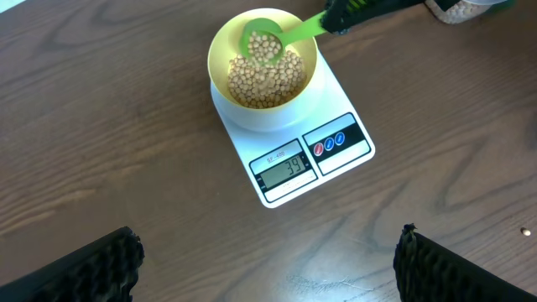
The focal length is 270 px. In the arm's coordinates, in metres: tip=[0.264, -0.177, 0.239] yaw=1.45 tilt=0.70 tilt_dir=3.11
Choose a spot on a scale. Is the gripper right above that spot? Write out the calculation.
Scale: pixel (295, 156)
Spot straight below the gripper: (284, 225)
Gap right in the picture ≈ 0.013 m
Gap up in the picture ≈ 0.081 m
Picture right, in the arm's axes = (cos(yaw), sin(yaw)) = (cos(1.45), sin(1.45)) = (0.121, 0.993)
Picture up, in the arm's axes = (-sin(yaw), cos(yaw)) = (-0.993, 0.121)
Move = gap right * picture right + gap up * picture up = 0.013 * (0.121, 0.993) + 0.081 * (-0.993, 0.121) = (-0.079, 0.023) m
Target = tip + move = (0.264, -0.177) + (-0.079, 0.023) = (0.185, -0.154) m
Length of the move = sqrt((-0.079)^2 + 0.023^2) = 0.082 m
Lined up (within 0.02 m)? 0.082 >= 0.02, so no
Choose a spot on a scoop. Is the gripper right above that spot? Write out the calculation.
Scoop: pixel (263, 25)
Spot straight below the gripper: (284, 225)
Gap right in the picture ≈ -0.015 m
Gap up in the picture ≈ 0.185 m
Picture right, in the arm's axes = (cos(yaw), sin(yaw)) = (cos(1.45), sin(1.45)) = (0.121, 0.993)
Picture up, in the arm's axes = (-sin(yaw), cos(yaw)) = (-0.993, 0.121)
Move = gap right * picture right + gap up * picture up = -0.015 * (0.121, 0.993) + 0.185 * (-0.993, 0.121) = (-0.186, 0.007) m
Target = tip + move = (0.264, -0.177) + (-0.186, 0.007) = (0.078, -0.170) m
Length of the move = sqrt((-0.186)^2 + 0.007^2) = 0.186 m
Lined up (within 0.02 m)? 0.186 >= 0.02, so no
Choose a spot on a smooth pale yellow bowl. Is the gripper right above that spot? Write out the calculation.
Smooth pale yellow bowl: pixel (224, 51)
Spot straight below the gripper: (284, 225)
Gap right in the picture ≈ -0.067 m
Gap up in the picture ≈ 0.197 m
Picture right, in the arm's axes = (cos(yaw), sin(yaw)) = (cos(1.45), sin(1.45)) = (0.121, 0.993)
Picture up, in the arm's axes = (-sin(yaw), cos(yaw)) = (-0.993, 0.121)
Move = gap right * picture right + gap up * picture up = -0.067 * (0.121, 0.993) + 0.197 * (-0.993, 0.121) = (-0.204, -0.043) m
Target = tip + move = (0.264, -0.177) + (-0.204, -0.043) = (0.060, -0.220) m
Length of the move = sqrt((-0.204)^2 + (-0.043)^2) = 0.208 m
Lined up (within 0.02 m)? 0.208 >= 0.02, so no
